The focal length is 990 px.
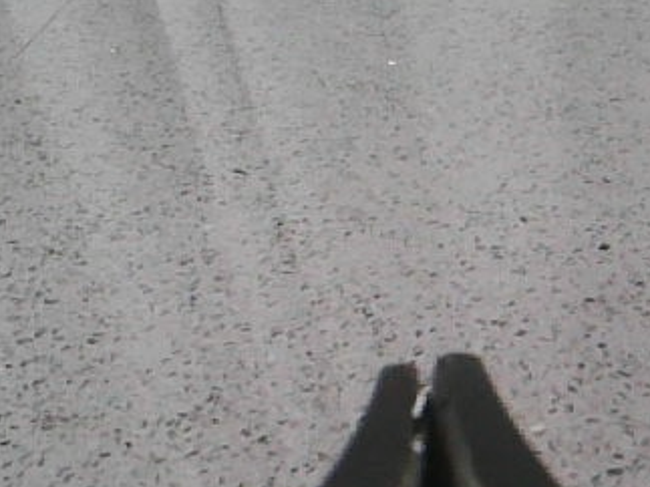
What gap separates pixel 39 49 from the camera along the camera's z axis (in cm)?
46.2

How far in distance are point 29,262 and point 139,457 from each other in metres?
0.10

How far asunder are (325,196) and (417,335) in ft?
0.26

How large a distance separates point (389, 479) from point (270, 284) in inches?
7.56

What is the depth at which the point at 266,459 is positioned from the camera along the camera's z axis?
0.22 meters

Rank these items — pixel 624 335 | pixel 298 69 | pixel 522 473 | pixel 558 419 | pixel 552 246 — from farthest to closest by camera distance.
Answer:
pixel 298 69, pixel 552 246, pixel 624 335, pixel 558 419, pixel 522 473

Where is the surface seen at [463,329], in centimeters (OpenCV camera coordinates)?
(3.5, 2.2, 25.0)

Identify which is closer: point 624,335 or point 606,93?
point 624,335

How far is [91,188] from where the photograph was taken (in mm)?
340

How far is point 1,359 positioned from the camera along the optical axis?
26.6cm

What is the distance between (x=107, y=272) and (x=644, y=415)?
6.15 inches

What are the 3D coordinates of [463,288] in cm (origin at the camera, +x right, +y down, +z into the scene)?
(3.7, 1.2, 26.4)

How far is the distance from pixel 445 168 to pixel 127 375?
0.12 meters

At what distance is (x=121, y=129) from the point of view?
0.38 meters

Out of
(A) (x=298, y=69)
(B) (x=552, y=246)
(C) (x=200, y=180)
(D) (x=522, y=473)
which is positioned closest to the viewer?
(D) (x=522, y=473)

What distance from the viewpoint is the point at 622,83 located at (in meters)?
0.36

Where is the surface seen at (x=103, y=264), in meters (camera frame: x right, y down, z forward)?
(-0.064, 0.006, 0.298)

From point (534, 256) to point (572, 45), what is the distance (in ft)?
0.51

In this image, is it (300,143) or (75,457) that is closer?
(75,457)

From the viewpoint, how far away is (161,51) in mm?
442

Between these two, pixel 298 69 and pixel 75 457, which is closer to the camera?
pixel 75 457

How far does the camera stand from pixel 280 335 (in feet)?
0.85

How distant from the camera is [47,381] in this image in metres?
0.26
